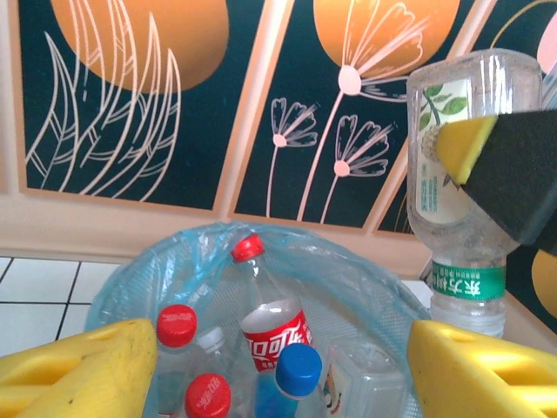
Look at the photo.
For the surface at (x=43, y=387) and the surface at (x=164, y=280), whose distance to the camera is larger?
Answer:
surface at (x=164, y=280)
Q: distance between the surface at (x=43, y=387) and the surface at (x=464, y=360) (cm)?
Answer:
7.9
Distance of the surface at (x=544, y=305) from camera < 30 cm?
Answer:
no
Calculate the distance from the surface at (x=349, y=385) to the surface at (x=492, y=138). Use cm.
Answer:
21.7
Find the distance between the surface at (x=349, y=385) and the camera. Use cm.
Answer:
27.8
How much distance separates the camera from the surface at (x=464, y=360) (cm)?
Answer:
6.8
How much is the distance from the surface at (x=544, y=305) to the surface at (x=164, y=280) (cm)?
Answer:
76.6
